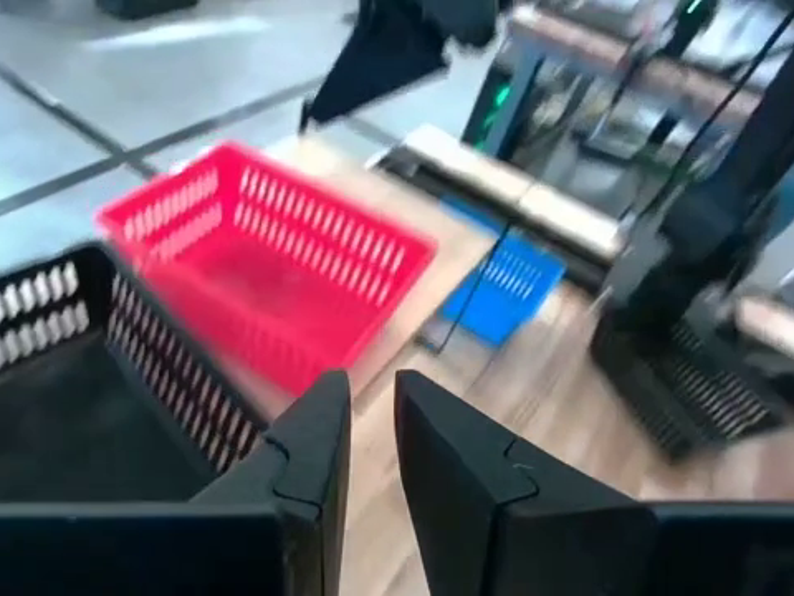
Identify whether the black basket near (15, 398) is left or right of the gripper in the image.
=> To bring the tool in line with the black basket near (15, 398), nudge it left.
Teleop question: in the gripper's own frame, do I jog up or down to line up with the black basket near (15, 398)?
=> For pointing at the black basket near (15, 398), the required vertical shift in the gripper's frame is down.
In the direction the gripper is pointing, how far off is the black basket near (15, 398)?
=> The gripper's remaining advance to be level with the black basket near (15, 398) is 12.9 cm.
